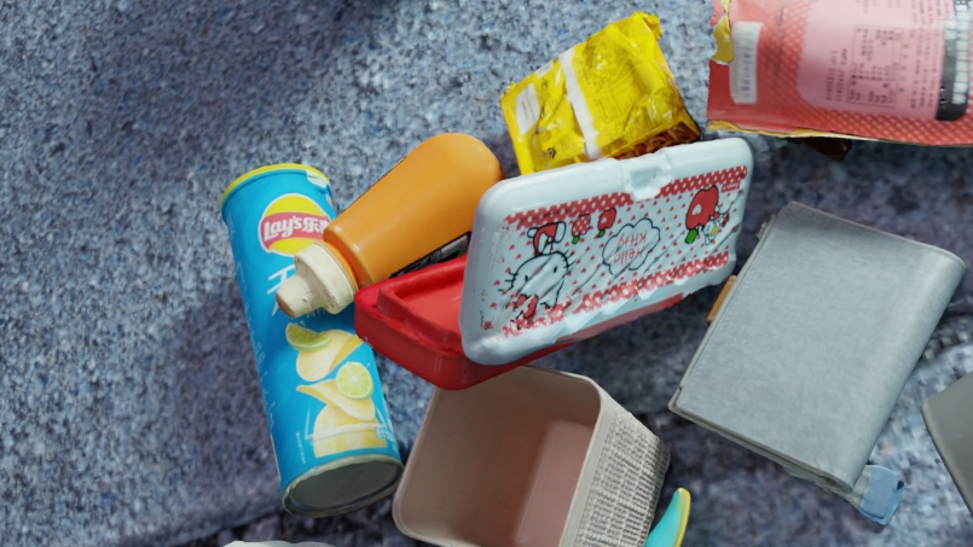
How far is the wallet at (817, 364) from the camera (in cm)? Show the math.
Opposite edges: (875, 229), (757, 454)
Real size parallel to the image plane ≈ 12.6 cm
Size in the image = √((875 - 757)² + (454 - 229)²) = 254 px
Focal length ≈ 1110 px
Distance = focal length × real size / size in the image = 1110 × 12.6 / 254 = 55.1 cm
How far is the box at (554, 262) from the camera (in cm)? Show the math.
Opposite edges: (357, 335), (751, 179)
Real size parallel to the image plane ≈ 20.4 cm
Size in the image = √((751 - 357)² + (335 - 179)²) = 424 px
Distance = focal length × real size / size in the image = 1110 × 20.4 / 424 = 53.4 cm
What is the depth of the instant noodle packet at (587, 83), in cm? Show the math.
Opposite edges: (507, 132), (674, 77)
Real size parallel to the image plane ≈ 10.1 cm
Size in the image = √((674 - 507)² + (132 - 77)²) = 176 px
Distance = focal length × real size / size in the image = 1110 × 10.1 / 176 = 63.7 cm
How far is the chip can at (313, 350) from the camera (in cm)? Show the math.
Opposite edges: (275, 164), (349, 510)
Real size parallel to the image plane ≈ 21.4 cm
Size in the image = √((349 - 275)² + (510 - 164)²) = 354 px
Distance = focal length × real size / size in the image = 1110 × 21.4 / 354 = 67.1 cm
